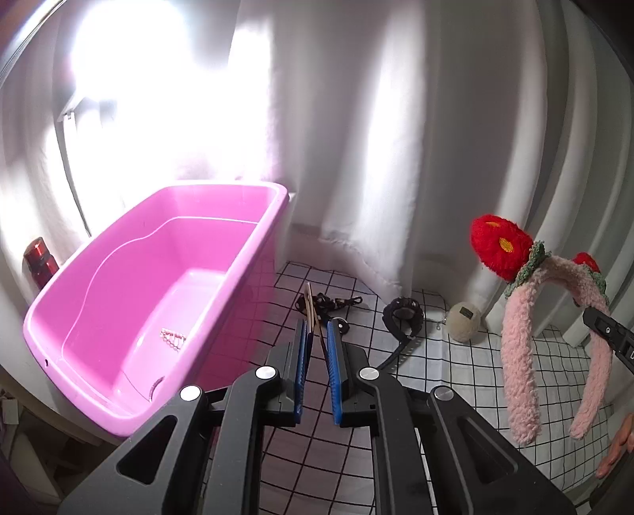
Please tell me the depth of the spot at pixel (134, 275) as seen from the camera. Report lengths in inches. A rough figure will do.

12 inches

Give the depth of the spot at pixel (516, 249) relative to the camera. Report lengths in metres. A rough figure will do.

0.13 metres

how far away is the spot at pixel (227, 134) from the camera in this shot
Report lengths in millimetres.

314 millimetres

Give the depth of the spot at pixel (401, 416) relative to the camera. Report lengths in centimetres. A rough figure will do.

6 centimetres

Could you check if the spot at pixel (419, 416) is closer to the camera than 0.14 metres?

Yes

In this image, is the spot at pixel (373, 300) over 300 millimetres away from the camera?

Yes

